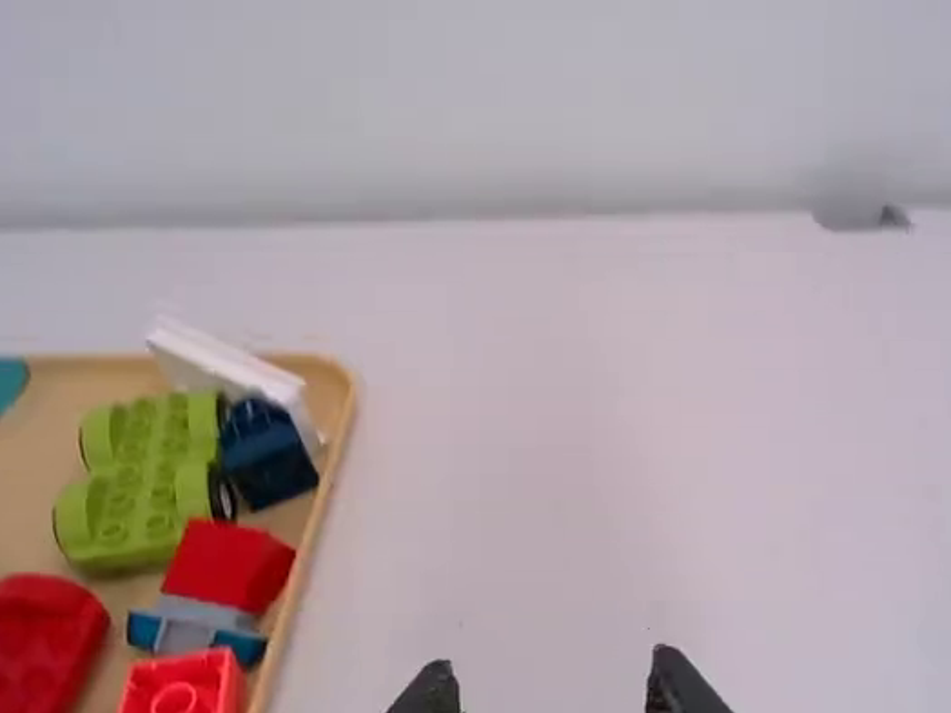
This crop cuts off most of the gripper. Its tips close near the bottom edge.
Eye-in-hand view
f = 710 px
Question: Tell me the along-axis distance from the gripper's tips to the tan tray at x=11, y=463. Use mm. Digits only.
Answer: 219

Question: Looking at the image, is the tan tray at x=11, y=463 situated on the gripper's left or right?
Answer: left

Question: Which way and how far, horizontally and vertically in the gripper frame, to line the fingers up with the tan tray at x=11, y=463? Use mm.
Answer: 252 left; 85 down

